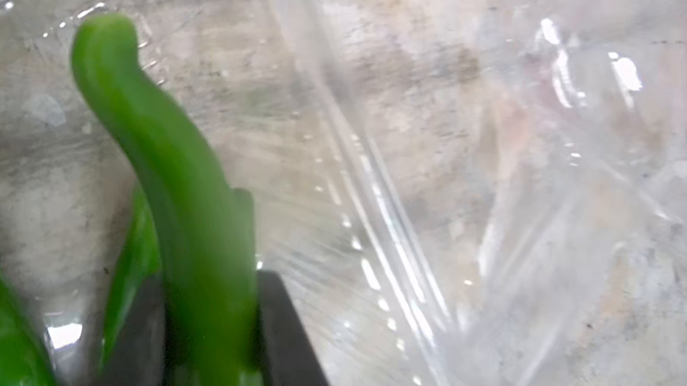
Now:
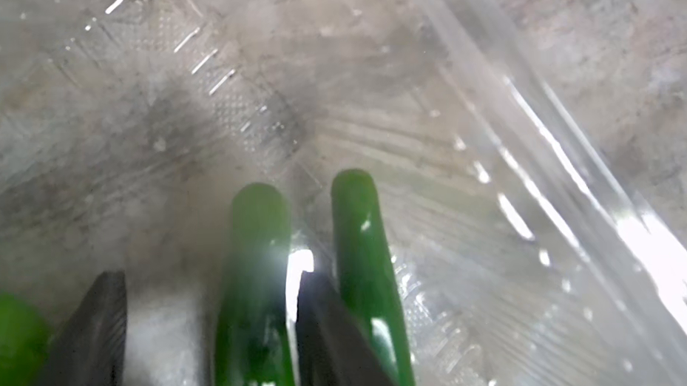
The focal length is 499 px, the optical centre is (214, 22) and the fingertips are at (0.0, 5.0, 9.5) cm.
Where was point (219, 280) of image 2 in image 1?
[113, 244]
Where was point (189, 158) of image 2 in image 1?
[107, 143]
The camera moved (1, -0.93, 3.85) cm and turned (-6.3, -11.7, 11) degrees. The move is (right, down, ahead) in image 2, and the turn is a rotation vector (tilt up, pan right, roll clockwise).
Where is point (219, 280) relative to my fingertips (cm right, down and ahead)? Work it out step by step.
Same point in image 1: (113, 244)
Lens distortion: small
Without the rotation = (113, 244) rotated by (6.3, 11.7, -11) degrees = (254, 184)
Disparity in y = 184 - 280 = -96 px
Pixels from centre = 184 - 22 = 162 px
Depth = (focal length × move down - pixels from centre × move ahead) / disparity = (499 × (-0.93) - 162 × 3.85) / (-96) = (-464.07 - 623.7) / (-96) = -1087.77 / (-96) = 11.3 cm
Right of the camera ≈ 0.1 cm
Down from the camera ≈ 5.5 cm
From the fingertips = (right, down, depth) - fingertips = (0.1, 5.5, 11.3) - (0.0, 5.0, 9.5) = (0.1, 0.5, 1.8) cm
Between the fingers? maybe
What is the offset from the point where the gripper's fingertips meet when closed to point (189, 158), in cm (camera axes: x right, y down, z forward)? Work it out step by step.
Same point in image 1: (107, 143)
Lens distortion: small
Without the rotation = (107, 143) rotated by (6.3, 11.7, -11) degrees = (230, 93)
Disparity in y = 93 - 158 = -65 px
Pixels from centre = 93 - 22 = 71 px
Depth = (focal length × move down - pixels from centre × move ahead) / disparity = (499 × (-0.93) - 71 × 3.85) / (-65) = (-464.07 - 273.35) / (-65) = -737.42 / (-65) = 11.3 cm
Right of the camera ≈ -0.6 cm
Down from the camera ≈ 2.9 cm
From the fingertips = (right, down, depth) - fingertips = (-0.6, 2.9, 11.3) - (0.0, 5.0, 9.5) = (-0.6, -2.1, 1.8) cm
Between the fingers? no
